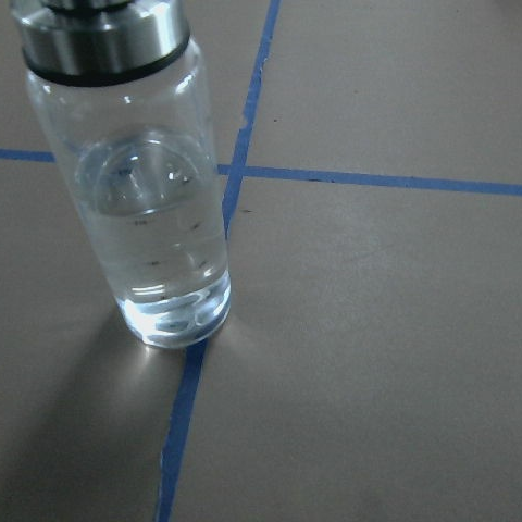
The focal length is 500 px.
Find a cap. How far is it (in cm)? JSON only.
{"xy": [79, 42], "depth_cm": 14.3}
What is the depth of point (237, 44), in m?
0.445
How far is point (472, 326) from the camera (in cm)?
26.5
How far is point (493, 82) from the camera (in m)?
0.403
